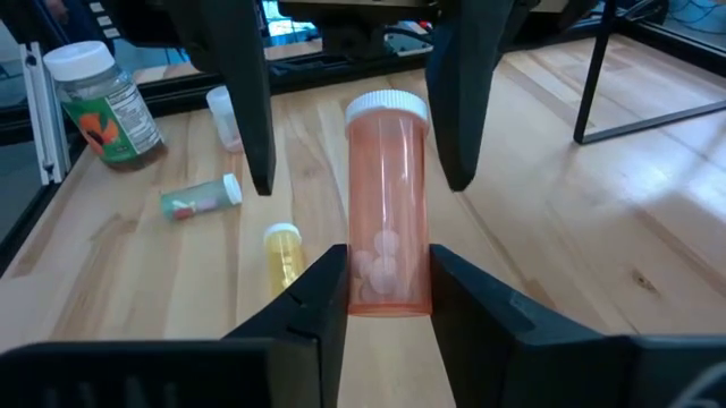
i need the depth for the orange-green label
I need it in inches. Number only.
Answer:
13.0
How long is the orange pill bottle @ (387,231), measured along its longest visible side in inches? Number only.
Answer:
2.4
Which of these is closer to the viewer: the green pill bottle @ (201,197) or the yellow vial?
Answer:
yellow vial
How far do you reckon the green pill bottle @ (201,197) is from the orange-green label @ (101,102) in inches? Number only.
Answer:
5.2
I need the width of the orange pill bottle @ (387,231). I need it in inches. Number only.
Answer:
0.8
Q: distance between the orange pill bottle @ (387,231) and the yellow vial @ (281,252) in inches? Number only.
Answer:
7.1
